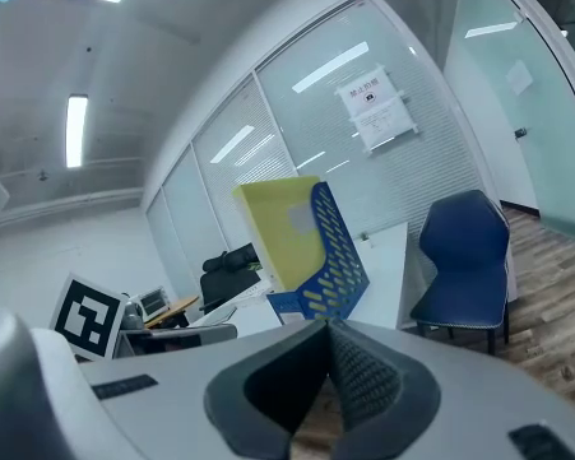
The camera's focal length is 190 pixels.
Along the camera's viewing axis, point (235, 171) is 1.71 meters out.
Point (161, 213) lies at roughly 2.75 meters from the camera.
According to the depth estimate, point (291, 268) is 0.34 meters from the camera.
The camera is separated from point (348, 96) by 1.02 meters.
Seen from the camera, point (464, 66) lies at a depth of 1.19 meters.
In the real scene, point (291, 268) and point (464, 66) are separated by 2.86 meters, point to point.
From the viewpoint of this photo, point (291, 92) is 1.23 meters away.
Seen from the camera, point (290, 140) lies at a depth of 1.33 meters.
